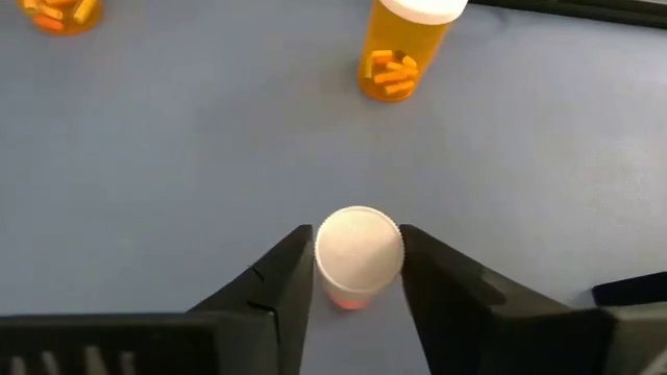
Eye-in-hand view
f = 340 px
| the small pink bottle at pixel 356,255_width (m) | 0.027 |
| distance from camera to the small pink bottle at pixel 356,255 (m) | 0.097 |
